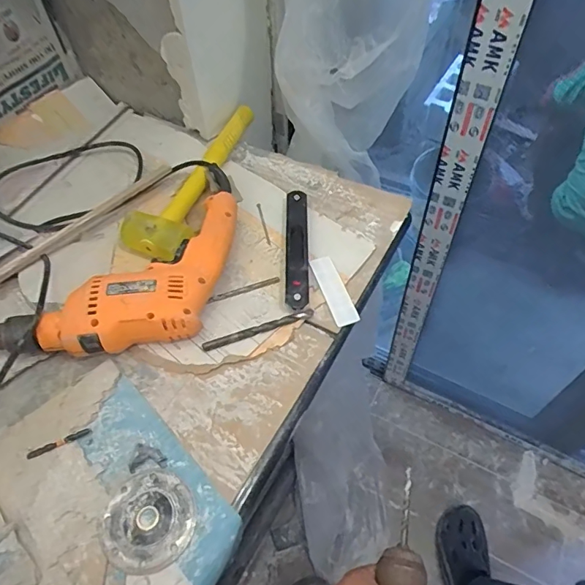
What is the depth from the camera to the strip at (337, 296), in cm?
56.7
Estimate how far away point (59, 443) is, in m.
0.47
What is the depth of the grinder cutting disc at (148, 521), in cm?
43.0
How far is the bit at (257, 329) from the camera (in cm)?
53.6
